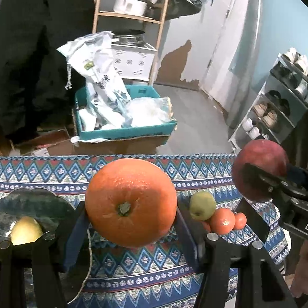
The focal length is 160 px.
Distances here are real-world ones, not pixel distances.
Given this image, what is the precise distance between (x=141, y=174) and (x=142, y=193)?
12 millimetres

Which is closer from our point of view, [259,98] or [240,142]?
[259,98]

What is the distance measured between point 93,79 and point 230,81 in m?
1.57

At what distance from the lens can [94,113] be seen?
1.772ft

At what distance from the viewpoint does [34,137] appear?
0.62 meters

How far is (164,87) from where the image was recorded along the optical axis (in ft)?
5.40

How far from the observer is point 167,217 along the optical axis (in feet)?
0.30

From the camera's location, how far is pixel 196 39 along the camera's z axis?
1342 mm

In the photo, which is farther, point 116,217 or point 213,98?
point 213,98

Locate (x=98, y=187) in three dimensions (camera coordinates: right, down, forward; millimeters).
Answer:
(-32, 20, 90)

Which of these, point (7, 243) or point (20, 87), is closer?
point (7, 243)

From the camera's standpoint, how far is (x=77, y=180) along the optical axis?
0.33m

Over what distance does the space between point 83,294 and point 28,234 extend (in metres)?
0.15

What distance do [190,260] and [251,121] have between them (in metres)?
1.29

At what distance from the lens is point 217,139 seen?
1.29 metres

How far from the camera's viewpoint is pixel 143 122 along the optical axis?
1.870ft

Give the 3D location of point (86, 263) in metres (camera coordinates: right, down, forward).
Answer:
(-0.101, 0.174, 0.200)
